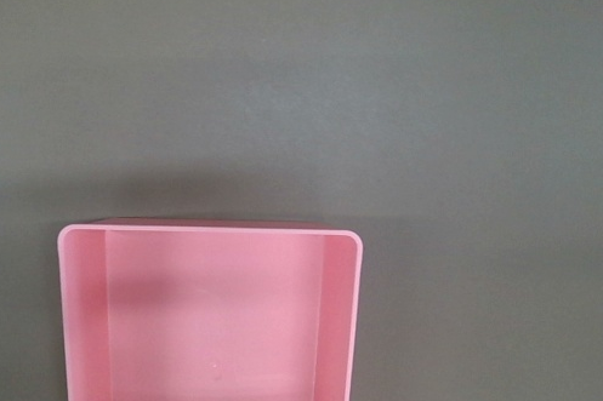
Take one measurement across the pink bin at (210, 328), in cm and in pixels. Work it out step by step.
True size ≈ 24.2 cm
Opposite edges: (68, 382), (348, 382)
Apparent size = 348 − 68 = 280 px
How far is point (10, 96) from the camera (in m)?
0.433
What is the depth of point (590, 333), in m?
0.505
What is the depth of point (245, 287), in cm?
48.1
